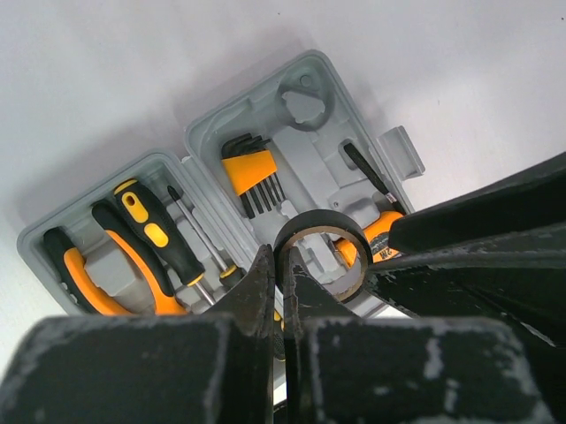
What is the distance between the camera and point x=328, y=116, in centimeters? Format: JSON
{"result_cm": 26.4}

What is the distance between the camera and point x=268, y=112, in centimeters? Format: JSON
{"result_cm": 25.9}

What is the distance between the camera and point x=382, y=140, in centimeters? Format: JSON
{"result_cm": 25.8}

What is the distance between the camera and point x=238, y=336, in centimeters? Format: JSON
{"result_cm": 4.1}

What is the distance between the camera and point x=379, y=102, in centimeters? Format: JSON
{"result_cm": 28.2}

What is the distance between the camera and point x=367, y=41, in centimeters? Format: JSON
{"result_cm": 27.4}

